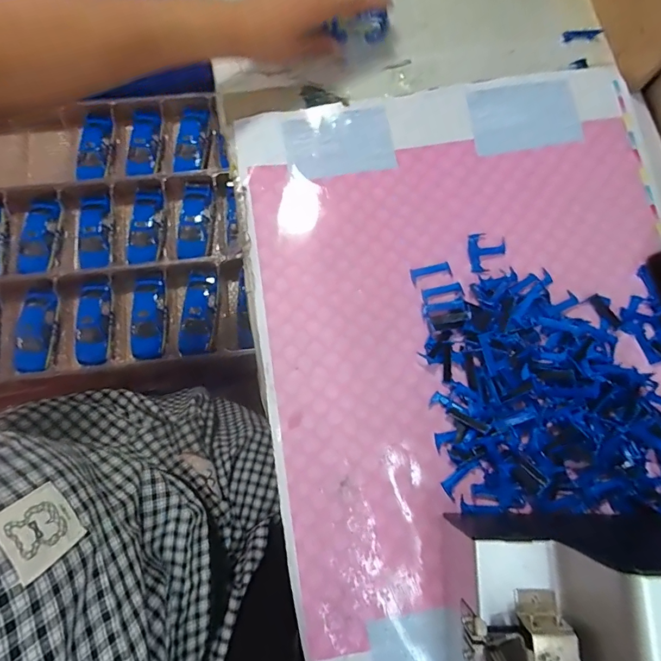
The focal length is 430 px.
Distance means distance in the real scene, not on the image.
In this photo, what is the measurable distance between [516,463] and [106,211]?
26.98 inches

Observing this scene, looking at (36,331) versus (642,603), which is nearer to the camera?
(642,603)

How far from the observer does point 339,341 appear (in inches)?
15.34

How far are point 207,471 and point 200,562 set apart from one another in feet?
0.308

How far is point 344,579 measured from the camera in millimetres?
348

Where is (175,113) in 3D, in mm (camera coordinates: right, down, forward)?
(-274, -383, 747)

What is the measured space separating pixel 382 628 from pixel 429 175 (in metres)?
0.402

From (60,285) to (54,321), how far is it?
0.185ft

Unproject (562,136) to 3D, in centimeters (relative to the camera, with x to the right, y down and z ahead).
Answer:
(23.4, -19.6, 42.8)

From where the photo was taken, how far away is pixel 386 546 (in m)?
0.355

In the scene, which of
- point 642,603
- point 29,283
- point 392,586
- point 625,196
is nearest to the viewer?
point 642,603

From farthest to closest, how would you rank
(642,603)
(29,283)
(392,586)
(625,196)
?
(29,283), (625,196), (392,586), (642,603)

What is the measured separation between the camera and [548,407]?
0.371 meters

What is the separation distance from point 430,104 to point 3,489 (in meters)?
0.468

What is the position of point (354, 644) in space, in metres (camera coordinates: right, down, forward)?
(0.019, 0.242, 0.338)

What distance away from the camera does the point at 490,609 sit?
27.5 cm

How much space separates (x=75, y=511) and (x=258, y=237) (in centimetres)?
25.9

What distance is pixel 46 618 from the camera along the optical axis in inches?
8.57

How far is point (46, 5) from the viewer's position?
295 millimetres

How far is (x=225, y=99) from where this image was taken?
1.459 feet

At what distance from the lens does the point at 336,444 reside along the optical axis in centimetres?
37.6

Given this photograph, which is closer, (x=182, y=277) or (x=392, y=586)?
(x=392, y=586)
